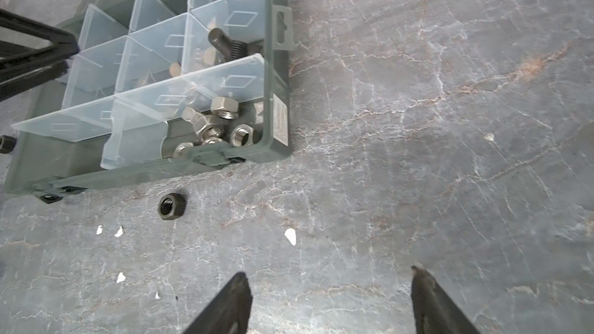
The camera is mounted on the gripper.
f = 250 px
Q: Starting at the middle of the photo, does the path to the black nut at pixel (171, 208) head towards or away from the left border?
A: towards
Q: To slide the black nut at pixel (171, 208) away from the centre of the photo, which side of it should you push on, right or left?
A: right
